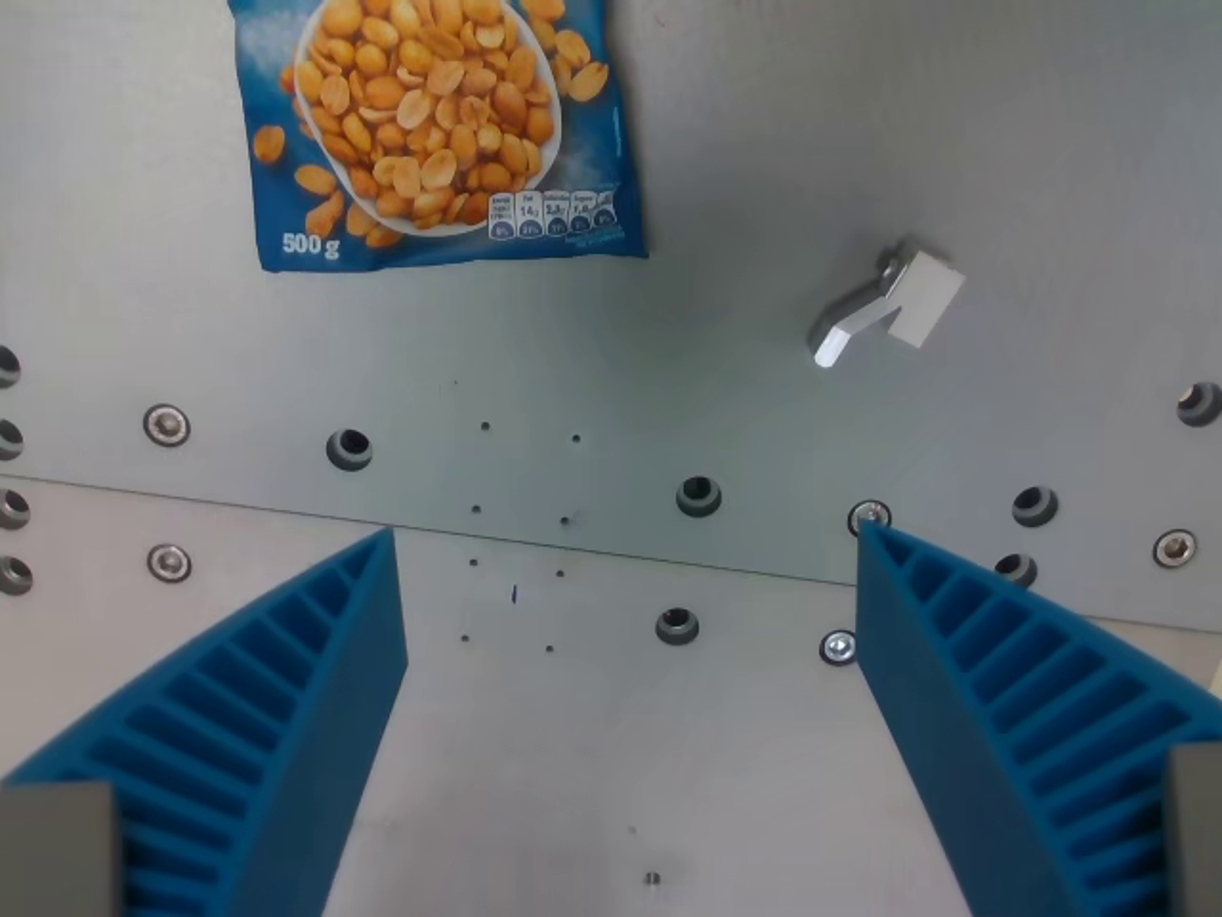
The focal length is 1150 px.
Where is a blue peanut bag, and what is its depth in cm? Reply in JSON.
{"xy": [426, 132], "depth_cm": 38.7}
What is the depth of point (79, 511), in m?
0.47
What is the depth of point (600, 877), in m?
0.54
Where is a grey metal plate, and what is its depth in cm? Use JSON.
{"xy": [1041, 138], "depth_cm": 41.0}
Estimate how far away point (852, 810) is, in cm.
52.7
